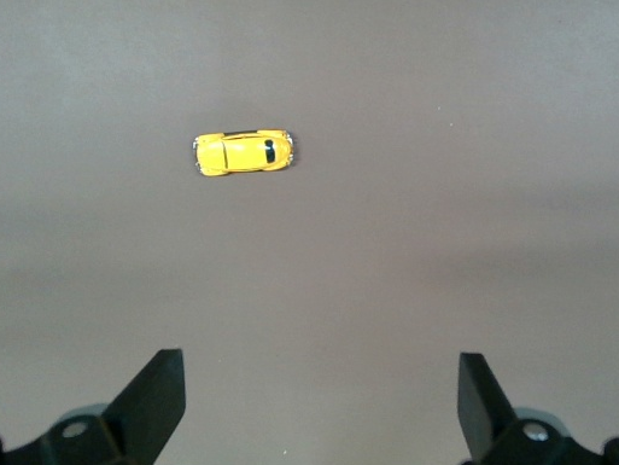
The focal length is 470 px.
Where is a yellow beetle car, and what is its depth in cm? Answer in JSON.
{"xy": [223, 153], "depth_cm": 51.4}
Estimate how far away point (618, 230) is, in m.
0.567
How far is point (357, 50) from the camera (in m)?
0.524
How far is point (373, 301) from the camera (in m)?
0.580
